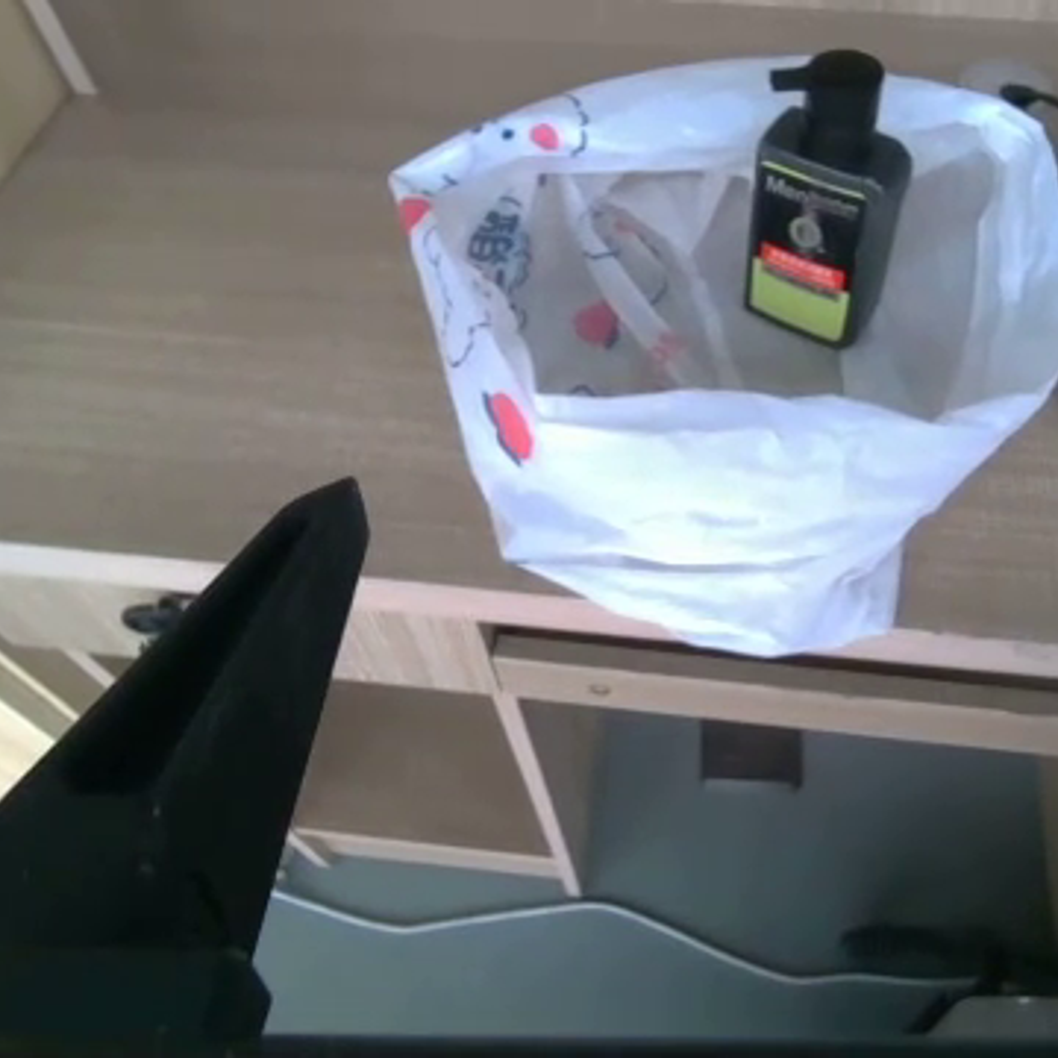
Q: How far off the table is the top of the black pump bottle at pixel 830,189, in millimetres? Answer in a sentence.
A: Its top is 130 mm up.
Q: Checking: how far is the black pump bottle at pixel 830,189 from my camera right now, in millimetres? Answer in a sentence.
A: The black pump bottle at pixel 830,189 sits about 401 mm away.
